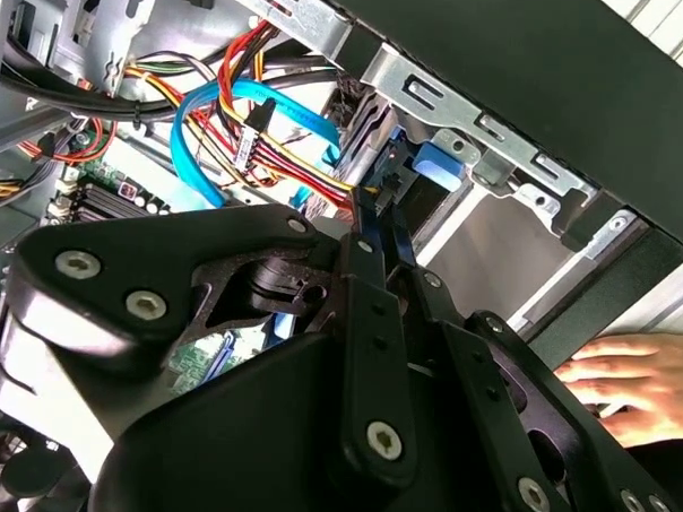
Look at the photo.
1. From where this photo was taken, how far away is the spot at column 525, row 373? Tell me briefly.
Somewhere near 10.9 centimeters.
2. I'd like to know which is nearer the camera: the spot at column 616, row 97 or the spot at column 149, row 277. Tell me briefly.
The spot at column 149, row 277 is nearer.
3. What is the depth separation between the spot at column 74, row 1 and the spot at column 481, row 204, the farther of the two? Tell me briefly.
By about 7.4 centimeters.
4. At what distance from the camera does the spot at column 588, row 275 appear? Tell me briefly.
Estimated at 15.6 centimeters.
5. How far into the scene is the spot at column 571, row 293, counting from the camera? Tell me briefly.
I'd estimate 16.0 centimeters.
